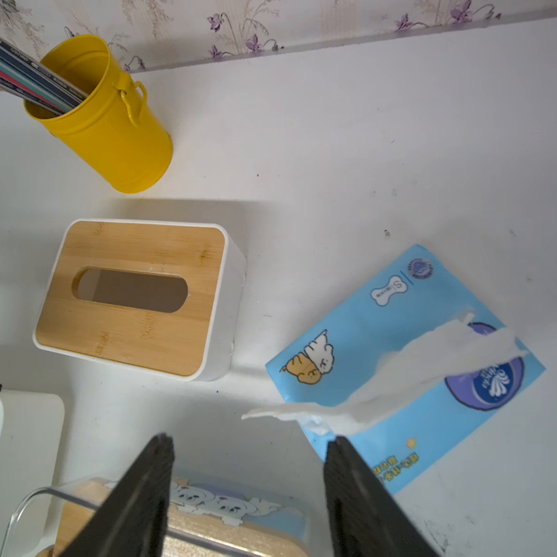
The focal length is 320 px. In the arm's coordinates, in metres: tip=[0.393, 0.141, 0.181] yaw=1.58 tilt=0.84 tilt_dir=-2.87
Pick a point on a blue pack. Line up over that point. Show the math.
Blue pack: pixel (414, 297)
Spot straight below the gripper: (304, 415)
Error right in the picture ≈ 0.079 m
Error up in the picture ≈ 0.070 m
Picture right, in the arm's axes = (cos(yaw), sin(yaw)) = (cos(1.58), sin(1.58)) = (-0.009, 1.000)
Picture up, in the arm's axes = (-sin(yaw), cos(yaw)) = (-1.000, -0.009)
Move = error right · picture right + error up · picture up = 0.079 · (-0.009, 1.000) + 0.070 · (-1.000, -0.009) = (-0.071, 0.078) m
Target = tip + move = (0.393, 0.141) + (-0.071, 0.078) = (0.322, 0.219) m
Length of the move = √((-0.071)² + 0.078²) = 0.105 m
Lined up before the move (within 0.02 m)? 0.105 ≥ 0.02, so no
